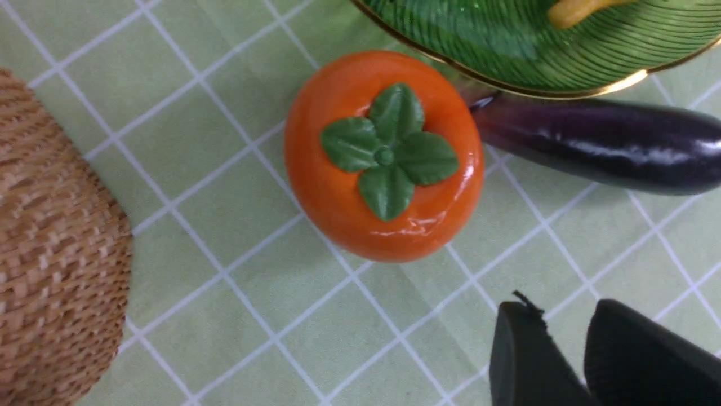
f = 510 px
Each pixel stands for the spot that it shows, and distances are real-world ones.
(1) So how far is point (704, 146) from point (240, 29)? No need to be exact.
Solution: 22 centimeters
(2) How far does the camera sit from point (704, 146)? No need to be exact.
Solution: 24 centimeters
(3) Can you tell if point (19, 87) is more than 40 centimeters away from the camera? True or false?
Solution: false
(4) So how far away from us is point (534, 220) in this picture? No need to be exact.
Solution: 27 centimeters
